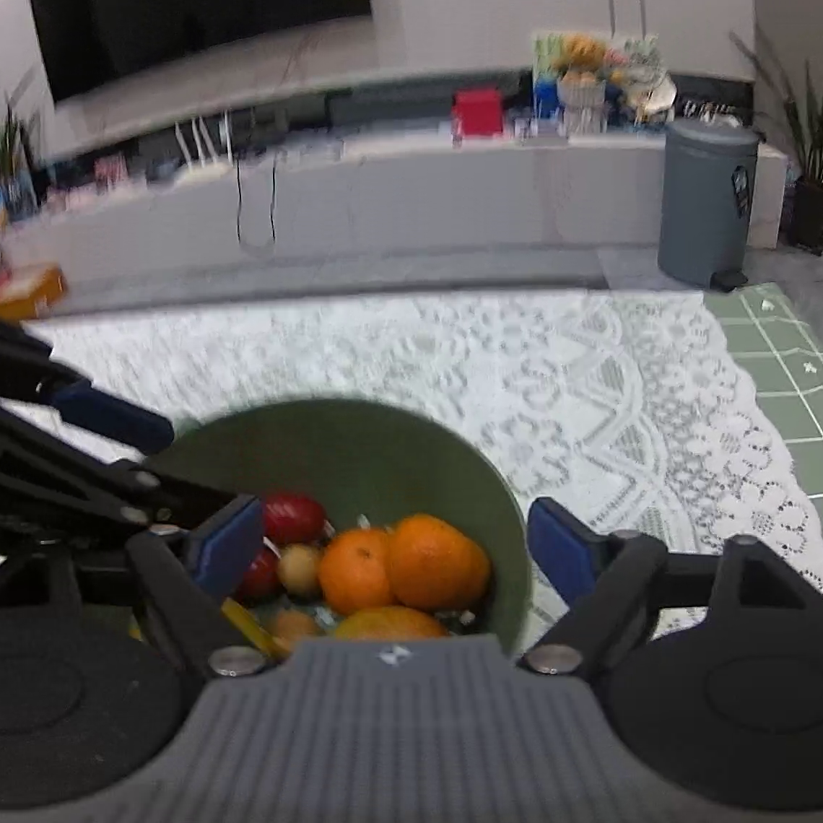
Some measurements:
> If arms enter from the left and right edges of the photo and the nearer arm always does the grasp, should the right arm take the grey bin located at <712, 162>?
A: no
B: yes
B
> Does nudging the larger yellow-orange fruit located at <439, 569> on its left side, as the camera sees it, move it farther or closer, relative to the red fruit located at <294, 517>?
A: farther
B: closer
A
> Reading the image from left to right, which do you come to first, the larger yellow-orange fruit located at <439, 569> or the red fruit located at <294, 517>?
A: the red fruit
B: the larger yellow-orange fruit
A
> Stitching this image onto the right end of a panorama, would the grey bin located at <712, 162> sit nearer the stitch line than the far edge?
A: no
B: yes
A
